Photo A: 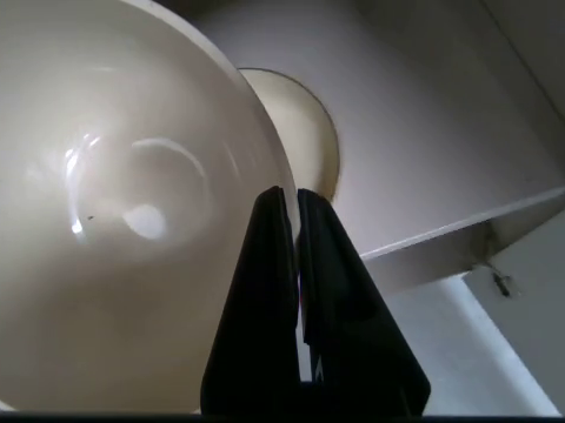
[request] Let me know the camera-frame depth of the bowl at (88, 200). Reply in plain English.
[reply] I'd estimate 18.0 centimeters.
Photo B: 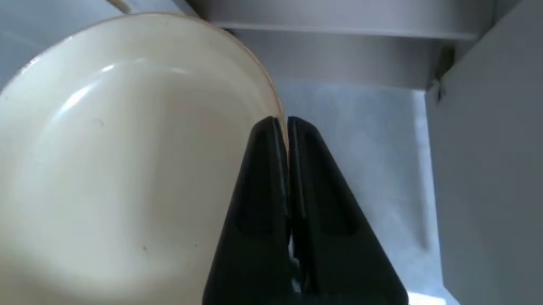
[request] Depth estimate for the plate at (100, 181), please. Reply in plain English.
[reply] The plate at (100, 181) sits about 16.6 centimeters away.
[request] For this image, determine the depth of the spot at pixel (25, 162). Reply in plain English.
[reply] Maybe 15.9 centimeters.
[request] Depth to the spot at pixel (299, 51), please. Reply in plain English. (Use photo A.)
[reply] Maybe 28.3 centimeters.
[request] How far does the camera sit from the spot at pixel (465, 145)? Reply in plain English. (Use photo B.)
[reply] Close to 45.7 centimeters.
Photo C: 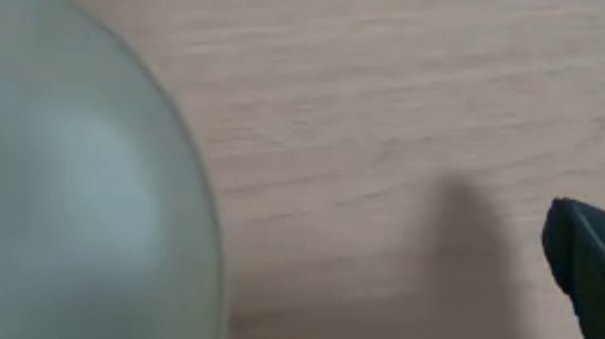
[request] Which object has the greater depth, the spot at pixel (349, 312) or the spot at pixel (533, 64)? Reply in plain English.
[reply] That would be the spot at pixel (533, 64).
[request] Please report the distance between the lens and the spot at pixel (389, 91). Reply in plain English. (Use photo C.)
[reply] Roughly 16.1 centimeters from the viewpoint.
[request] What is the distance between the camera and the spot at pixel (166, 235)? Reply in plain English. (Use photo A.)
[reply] Depth: 18.3 centimeters.
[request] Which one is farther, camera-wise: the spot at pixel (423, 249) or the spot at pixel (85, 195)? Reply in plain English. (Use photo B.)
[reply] It's the spot at pixel (423, 249).
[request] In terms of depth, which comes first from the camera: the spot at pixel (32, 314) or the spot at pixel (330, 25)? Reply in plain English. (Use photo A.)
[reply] The spot at pixel (32, 314), it seems.
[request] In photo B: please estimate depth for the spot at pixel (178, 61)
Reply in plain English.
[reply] I'd estimate 16.3 centimeters.
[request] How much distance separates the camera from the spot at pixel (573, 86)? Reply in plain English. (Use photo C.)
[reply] Maybe 16.4 centimeters.
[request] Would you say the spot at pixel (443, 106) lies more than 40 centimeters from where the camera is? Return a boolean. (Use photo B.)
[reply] true
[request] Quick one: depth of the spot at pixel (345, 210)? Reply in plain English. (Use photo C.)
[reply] Close to 14.6 centimeters.
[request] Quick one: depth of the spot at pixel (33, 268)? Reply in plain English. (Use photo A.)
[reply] It's roughly 16.9 centimeters from the lens.
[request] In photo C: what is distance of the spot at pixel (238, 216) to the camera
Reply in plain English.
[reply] I'd say 14.4 centimeters.
